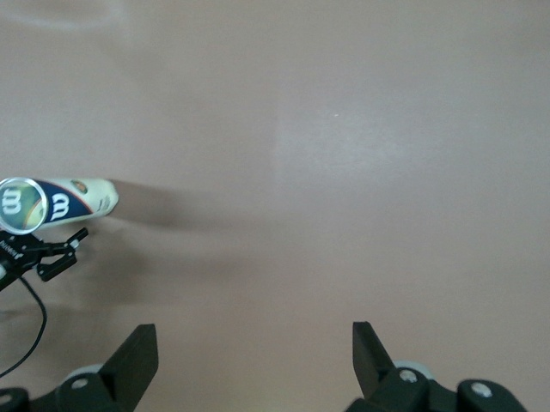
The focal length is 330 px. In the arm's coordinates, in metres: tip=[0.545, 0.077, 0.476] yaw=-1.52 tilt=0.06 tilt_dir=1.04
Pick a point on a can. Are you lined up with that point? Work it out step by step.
Can: pixel (33, 203)
Going straight down, the gripper lands at: (282, 218)
Error right in the image ≈ -0.312 m
Error up in the image ≈ 0.048 m
Image right, in the arm's axes = (cos(yaw), sin(yaw)) = (cos(-1.52), sin(-1.52)) = (0.051, -0.999)
Image up, in the arm's axes = (-sin(yaw), cos(yaw)) = (0.999, 0.051)
Move = error right * image right + error up * image up = -0.312 * (0.051, -0.999) + 0.048 * (0.999, 0.051) = (0.032, 0.314) m
New position = tip + move = (0.545, 0.077) + (0.032, 0.314) = (0.577, 0.391) m
Distance to move = sqrt(0.032^2 + 0.314^2) = 0.316 m
Lined up (within 0.02 m)? 0.316 >= 0.02, so no
